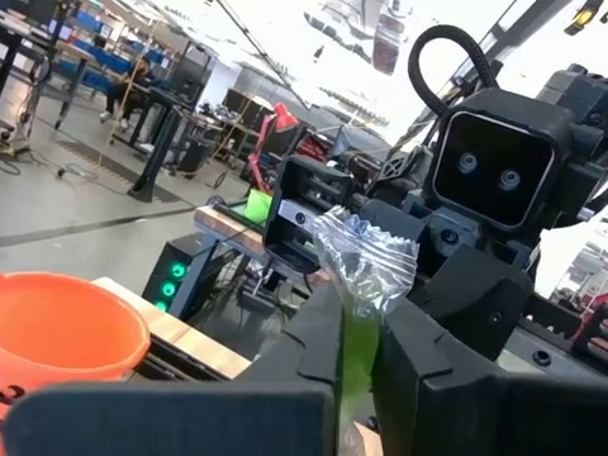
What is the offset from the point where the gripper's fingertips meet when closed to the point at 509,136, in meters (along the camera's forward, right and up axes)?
(0.048, 0.067, 0.056)

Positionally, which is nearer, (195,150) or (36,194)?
(36,194)

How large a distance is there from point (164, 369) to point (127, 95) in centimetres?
510.7

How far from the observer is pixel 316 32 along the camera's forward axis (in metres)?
5.08

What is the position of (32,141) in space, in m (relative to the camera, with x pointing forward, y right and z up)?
(4.111, -2.690, 0.860)

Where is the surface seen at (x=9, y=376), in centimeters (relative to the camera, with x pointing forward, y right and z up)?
(34.5, -24.6, -12.5)

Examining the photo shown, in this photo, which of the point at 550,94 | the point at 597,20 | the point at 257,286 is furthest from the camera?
the point at 597,20

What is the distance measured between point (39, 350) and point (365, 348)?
49.6cm

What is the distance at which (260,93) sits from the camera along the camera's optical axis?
17.395 feet

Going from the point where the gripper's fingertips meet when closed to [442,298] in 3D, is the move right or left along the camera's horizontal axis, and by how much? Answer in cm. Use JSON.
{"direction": "right", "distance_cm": 3.7}

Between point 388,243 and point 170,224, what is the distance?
13.171 feet

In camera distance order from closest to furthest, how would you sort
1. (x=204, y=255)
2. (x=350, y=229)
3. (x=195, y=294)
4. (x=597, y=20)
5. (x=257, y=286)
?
(x=350, y=229)
(x=204, y=255)
(x=195, y=294)
(x=257, y=286)
(x=597, y=20)

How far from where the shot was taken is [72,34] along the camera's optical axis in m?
4.69

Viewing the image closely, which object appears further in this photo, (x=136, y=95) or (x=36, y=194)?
(x=136, y=95)

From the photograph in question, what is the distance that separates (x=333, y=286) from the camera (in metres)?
0.10

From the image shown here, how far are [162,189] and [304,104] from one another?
2.06 metres

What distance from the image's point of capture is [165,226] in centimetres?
379.7

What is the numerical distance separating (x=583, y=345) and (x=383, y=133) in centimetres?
528.7

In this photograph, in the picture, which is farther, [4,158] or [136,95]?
[136,95]

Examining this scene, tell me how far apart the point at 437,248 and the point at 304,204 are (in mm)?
72

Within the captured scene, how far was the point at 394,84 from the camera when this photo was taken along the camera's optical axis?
5.05 m

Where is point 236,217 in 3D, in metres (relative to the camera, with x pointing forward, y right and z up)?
(1.802, -0.294, 0.047)

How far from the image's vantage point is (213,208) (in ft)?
5.75

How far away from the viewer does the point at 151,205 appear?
4126 mm

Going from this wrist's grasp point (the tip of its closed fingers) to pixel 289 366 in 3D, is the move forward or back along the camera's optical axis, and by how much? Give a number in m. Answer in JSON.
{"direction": "back", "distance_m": 0.046}

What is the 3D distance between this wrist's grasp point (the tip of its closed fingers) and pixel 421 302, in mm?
48

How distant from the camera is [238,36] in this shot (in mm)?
5186
